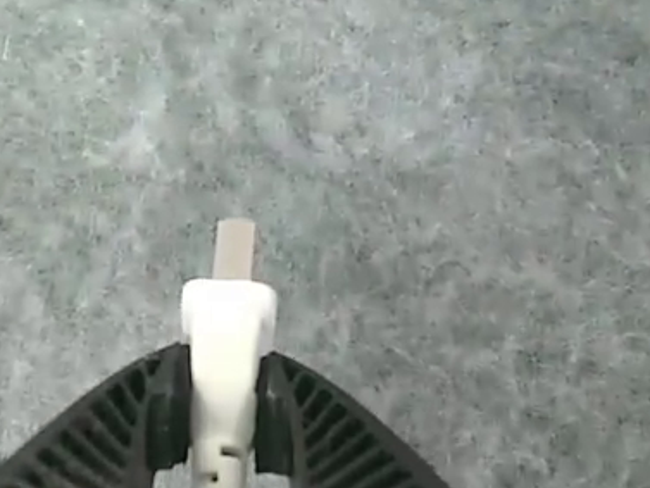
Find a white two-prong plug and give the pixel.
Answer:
(226, 326)

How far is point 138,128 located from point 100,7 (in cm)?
3.2

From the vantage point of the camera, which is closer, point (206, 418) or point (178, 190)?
point (206, 418)

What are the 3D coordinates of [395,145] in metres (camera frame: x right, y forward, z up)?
(0.018, 0.202, 0.025)

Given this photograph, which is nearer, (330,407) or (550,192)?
(330,407)

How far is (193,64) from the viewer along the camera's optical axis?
0.641 feet

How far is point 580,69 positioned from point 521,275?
59mm

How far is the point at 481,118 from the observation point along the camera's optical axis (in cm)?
20.8

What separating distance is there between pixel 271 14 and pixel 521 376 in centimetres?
11.2

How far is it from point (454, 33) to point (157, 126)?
82 millimetres

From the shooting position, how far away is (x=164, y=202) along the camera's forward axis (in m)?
0.189

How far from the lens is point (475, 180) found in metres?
0.205

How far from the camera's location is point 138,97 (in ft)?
0.628

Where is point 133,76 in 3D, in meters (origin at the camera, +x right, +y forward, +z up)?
(-0.048, 0.192, 0.042)

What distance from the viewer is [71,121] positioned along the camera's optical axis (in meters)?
0.188

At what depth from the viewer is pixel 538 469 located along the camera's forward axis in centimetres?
19.7

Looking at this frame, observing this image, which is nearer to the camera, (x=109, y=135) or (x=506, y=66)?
(x=109, y=135)

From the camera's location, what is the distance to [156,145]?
0.190 meters
